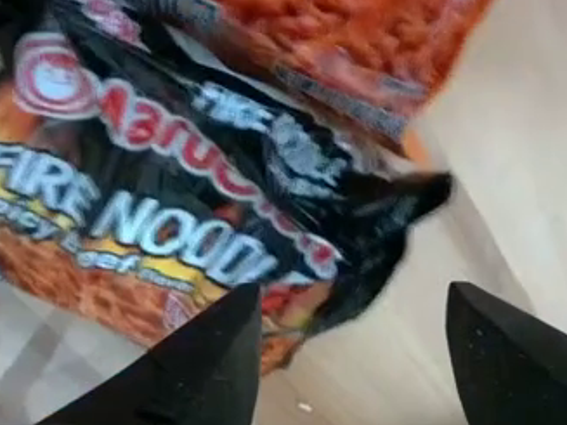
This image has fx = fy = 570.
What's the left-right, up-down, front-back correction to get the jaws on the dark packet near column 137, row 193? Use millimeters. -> 58 to the left; 8 up; 50 forward
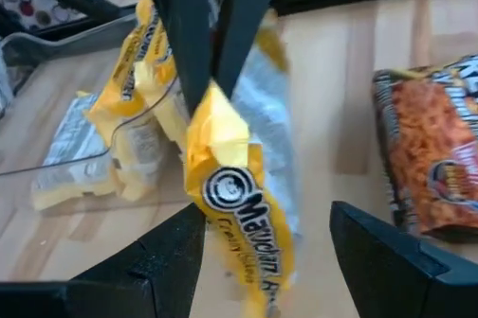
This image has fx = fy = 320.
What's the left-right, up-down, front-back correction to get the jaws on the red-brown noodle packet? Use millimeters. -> 108 to the right; 3 up; 55 forward
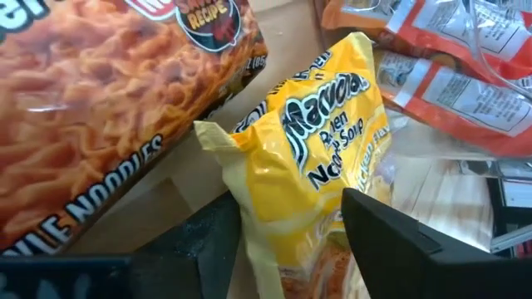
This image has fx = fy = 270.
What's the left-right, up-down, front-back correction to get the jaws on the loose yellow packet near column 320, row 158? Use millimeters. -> 9 to the right; 19 up; 2 back
